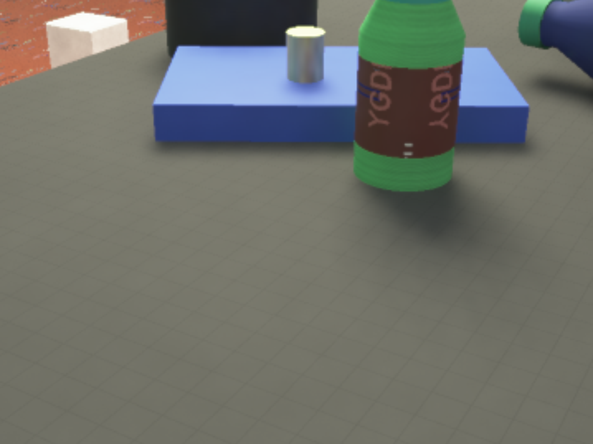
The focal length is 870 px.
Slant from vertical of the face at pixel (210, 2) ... 0 degrees
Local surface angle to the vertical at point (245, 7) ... 0 degrees
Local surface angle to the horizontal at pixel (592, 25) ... 71 degrees
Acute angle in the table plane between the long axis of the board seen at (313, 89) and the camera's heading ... 90 degrees
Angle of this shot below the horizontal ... 26 degrees
